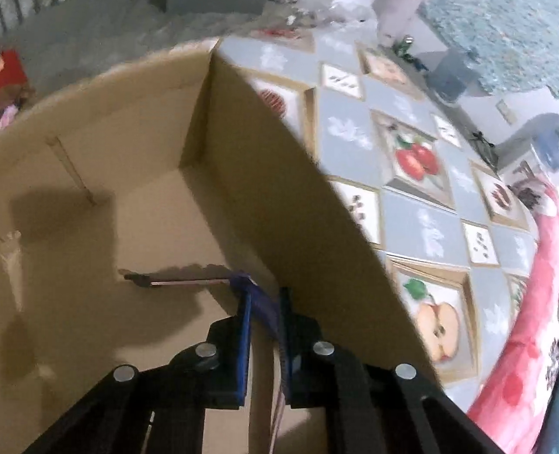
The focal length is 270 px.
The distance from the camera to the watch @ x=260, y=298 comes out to 17.2 cm.
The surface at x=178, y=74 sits 12.7 cm from the camera.
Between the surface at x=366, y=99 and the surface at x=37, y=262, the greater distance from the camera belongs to the surface at x=366, y=99.
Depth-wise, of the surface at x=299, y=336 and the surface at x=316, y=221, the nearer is the surface at x=299, y=336.
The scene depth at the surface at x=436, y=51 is 131.7 cm.
